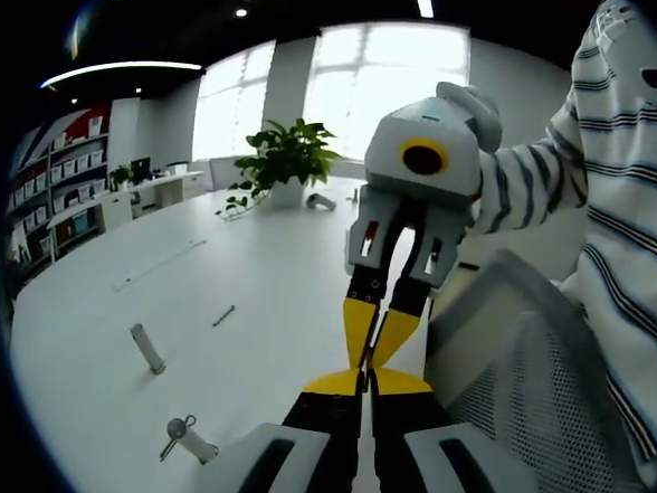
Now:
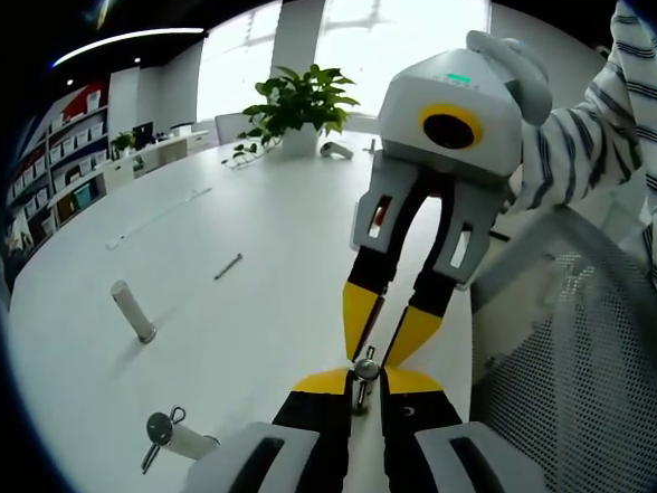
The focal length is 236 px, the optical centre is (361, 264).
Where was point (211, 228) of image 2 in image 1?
[208, 279]
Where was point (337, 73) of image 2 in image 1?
[321, 127]
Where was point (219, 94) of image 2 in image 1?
[214, 134]
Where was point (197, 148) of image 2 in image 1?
[192, 188]
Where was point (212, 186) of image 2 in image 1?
[207, 237]
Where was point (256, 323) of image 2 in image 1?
[247, 361]
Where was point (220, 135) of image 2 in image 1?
[214, 179]
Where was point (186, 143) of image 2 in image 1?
[181, 182]
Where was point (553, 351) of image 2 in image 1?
[495, 382]
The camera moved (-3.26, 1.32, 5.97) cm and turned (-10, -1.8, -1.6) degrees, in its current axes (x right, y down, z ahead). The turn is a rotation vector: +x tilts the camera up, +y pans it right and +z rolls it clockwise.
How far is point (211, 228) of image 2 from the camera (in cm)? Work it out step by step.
Same point in image 1: (208, 279)
Lens distortion: too large to triangulate
Depth ≈ 32.4 cm
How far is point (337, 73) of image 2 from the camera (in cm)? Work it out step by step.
Same point in image 1: (321, 127)
Lens distortion: too large to triangulate
Depth ≈ 59.9 cm
